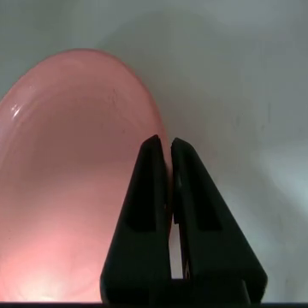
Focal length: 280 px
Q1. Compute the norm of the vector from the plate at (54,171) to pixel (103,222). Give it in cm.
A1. 4.7cm.

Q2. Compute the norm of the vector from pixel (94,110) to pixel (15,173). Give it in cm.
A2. 7.4cm.

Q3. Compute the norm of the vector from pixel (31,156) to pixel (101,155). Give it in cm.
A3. 5.5cm.

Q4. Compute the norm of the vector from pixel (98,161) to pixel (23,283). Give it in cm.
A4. 8.7cm.

